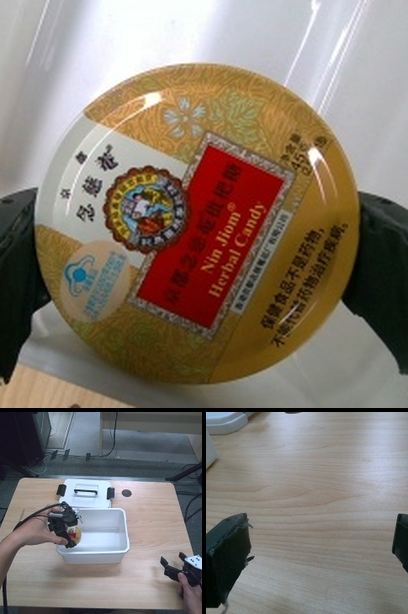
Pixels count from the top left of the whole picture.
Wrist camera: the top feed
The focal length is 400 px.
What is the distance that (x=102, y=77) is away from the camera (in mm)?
199

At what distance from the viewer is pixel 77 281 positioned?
0.084 metres

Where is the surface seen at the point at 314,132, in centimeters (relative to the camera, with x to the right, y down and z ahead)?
(2.2, -1.5, 8.4)

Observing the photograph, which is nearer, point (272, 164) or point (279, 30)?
point (272, 164)

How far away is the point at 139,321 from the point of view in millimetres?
86

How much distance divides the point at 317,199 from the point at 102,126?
47mm

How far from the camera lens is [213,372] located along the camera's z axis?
0.090 metres

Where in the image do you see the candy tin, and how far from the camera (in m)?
[201, 226], 0.084 m

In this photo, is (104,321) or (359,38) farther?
(359,38)

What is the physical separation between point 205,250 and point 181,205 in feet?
0.036

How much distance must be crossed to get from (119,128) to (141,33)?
0.139m

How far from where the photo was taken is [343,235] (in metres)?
0.088

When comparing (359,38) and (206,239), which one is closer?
(206,239)

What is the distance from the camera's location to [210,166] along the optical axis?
0.269 feet

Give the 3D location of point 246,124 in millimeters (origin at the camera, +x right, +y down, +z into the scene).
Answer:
(8, -16, 82)

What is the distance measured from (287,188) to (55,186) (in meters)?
0.048

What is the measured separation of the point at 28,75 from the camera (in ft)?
0.642

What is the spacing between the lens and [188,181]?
0.269ft
